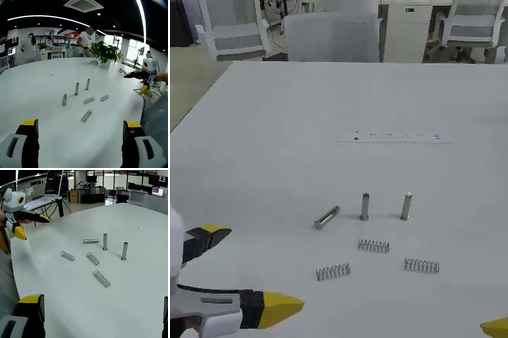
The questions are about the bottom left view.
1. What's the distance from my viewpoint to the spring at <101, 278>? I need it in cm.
24.9 cm
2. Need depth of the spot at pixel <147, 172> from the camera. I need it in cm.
358.1 cm
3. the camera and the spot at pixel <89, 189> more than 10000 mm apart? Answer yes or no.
No
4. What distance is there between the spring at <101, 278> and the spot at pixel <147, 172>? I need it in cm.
646.6 cm
